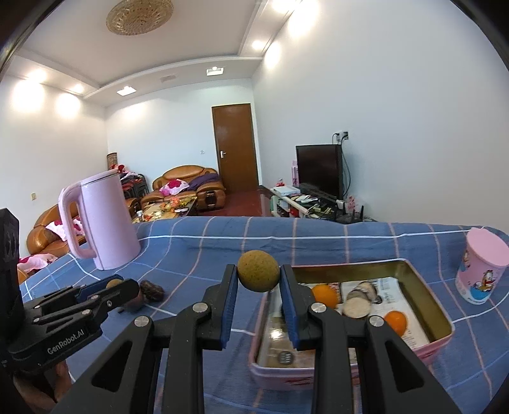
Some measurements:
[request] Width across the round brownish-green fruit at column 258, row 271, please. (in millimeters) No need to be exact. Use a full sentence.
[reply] Width-wise, the round brownish-green fruit at column 258, row 271 comes in at 25 millimetres.
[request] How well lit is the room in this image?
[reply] Brightly lit
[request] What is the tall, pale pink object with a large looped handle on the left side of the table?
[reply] A pitcher or jug
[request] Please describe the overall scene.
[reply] A gripper holds a round, brownish-green fruit above a table covered with a blue patterned cloth, on which there are a pink pitcher, a pink cup and a tray containing orange and brownish round items. Behind the table is a living room with white walls, brown sofas, a wooden door and a television on a stand.
